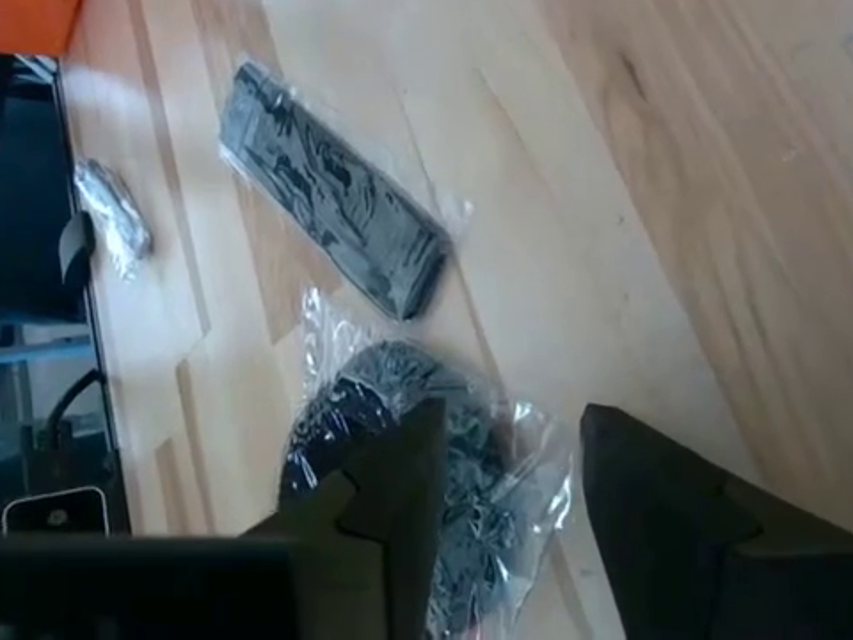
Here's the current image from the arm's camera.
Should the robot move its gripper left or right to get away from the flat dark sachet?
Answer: right
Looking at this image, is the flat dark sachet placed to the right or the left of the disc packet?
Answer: left
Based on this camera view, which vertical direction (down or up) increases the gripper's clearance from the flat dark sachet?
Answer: down
